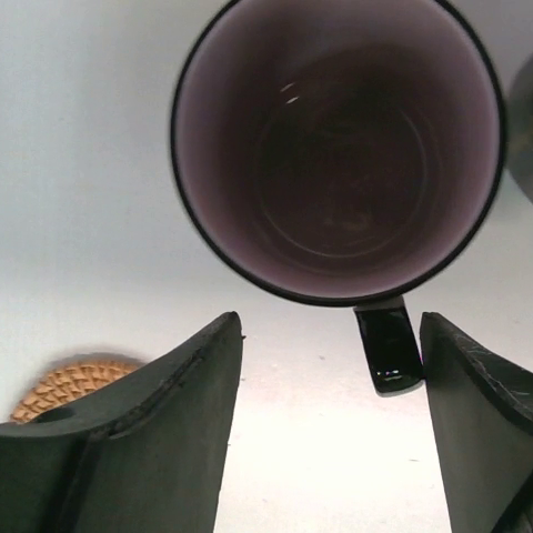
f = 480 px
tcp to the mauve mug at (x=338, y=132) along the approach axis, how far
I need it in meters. 0.086
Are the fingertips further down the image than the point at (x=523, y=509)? no
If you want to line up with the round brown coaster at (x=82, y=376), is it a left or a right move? left
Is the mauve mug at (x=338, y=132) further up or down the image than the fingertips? up
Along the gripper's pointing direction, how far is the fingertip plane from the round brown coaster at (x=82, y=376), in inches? 0.7
